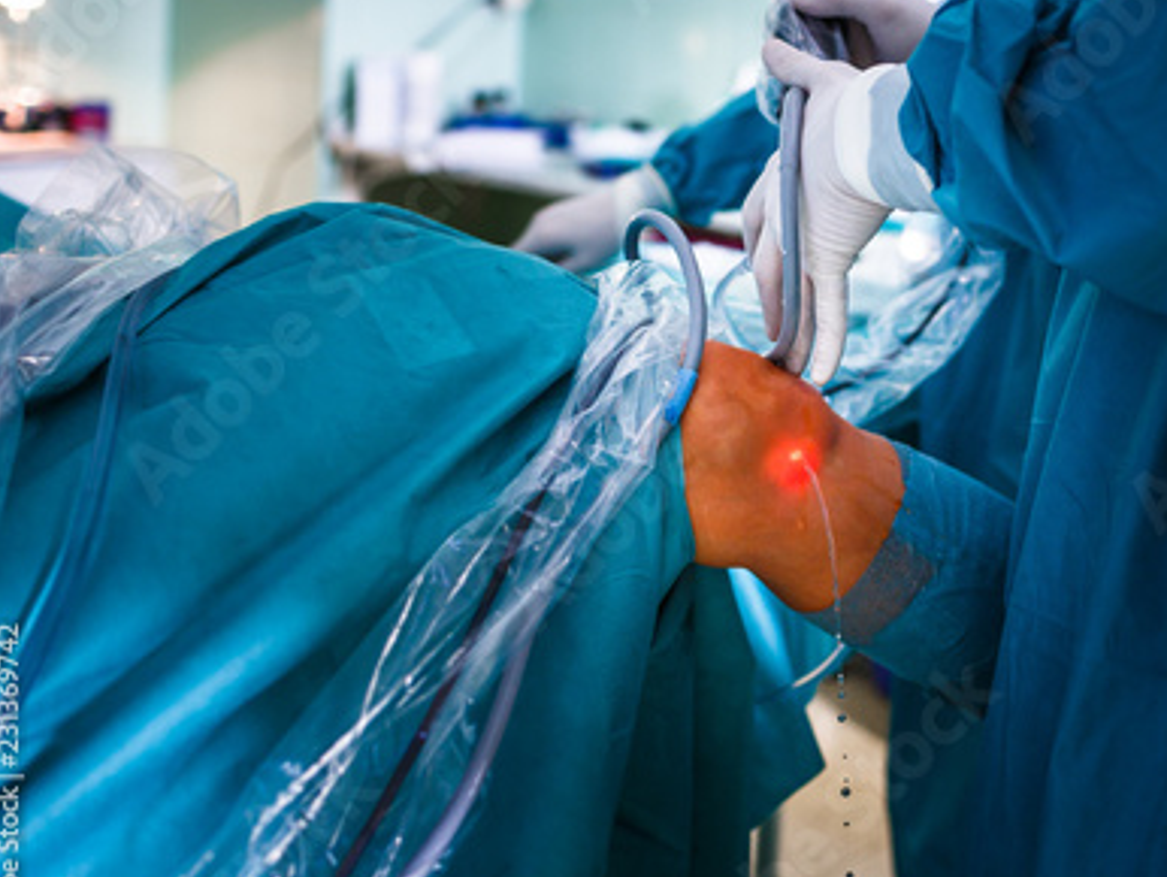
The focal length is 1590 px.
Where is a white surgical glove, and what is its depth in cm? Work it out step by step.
Pixel: (832, 195)
Edge pixels: (799, 370), (854, 68)
Size in the image = √((854 − 799)² + (370 − 68)²) = 307 px
Real size ≈ 17.0 cm
Depth = focal length × real size ÷ size in the image = 1590 × 17.0 ÷ 307 = 88.0 cm
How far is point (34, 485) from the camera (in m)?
0.699
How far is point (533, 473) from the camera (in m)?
0.775
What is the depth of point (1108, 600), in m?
0.784
